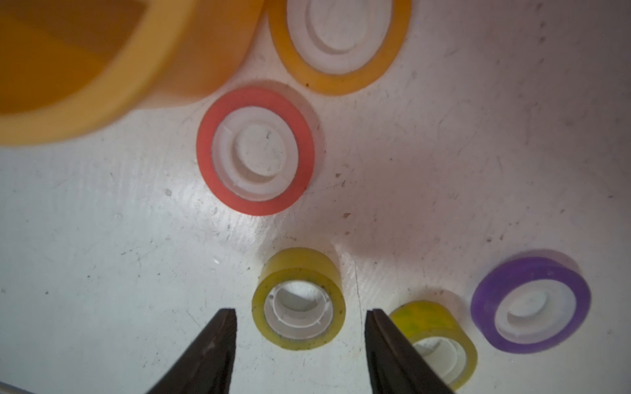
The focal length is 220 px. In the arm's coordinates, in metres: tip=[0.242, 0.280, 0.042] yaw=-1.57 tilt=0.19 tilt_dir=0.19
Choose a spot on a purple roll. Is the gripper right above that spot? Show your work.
Purple roll: pixel (531, 301)
Going straight down, the gripper lands at: (311, 274)
Offset right in the image ≈ 0.128 m
Offset up in the image ≈ -0.015 m
Image right, in the arm's axes = (cos(yaw), sin(yaw)) = (cos(-1.57), sin(-1.57)) = (0.001, -1.000)
Image up, in the arm's axes = (-sin(yaw), cos(yaw)) = (1.000, 0.001)
Move = offset right · image right + offset up · image up = 0.128 · (0.001, -1.000) + (-0.015) · (1.000, 0.001) = (-0.015, -0.128) m
Goal = tip + move = (0.242, 0.280) + (-0.015, -0.128) = (0.227, 0.152) m
Length of the move = √((-0.015)² + (-0.128)²) = 0.129 m
Lined up (within 0.02 m)? 0.129 ≥ 0.02, so no
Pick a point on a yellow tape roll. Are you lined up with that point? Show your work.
Yellow tape roll: pixel (301, 322)
Going straight down, the gripper lands at: (311, 274)
Offset right in the image ≈ -0.005 m
Offset up in the image ≈ -0.023 m
Image right, in the arm's axes = (cos(yaw), sin(yaw)) = (cos(-1.57), sin(-1.57)) = (0.001, -1.000)
Image up, in the arm's axes = (-sin(yaw), cos(yaw)) = (1.000, 0.001)
Move = offset right · image right + offset up · image up = -0.005 · (0.001, -1.000) + (-0.023) · (1.000, 0.001) = (-0.023, 0.005) m
Goal = tip + move = (0.242, 0.280) + (-0.023, 0.005) = (0.219, 0.285) m
Length of the move = √((-0.023)² + 0.005²) = 0.024 m
Lined up (within 0.02 m)? 0.024 ≥ 0.02, so no
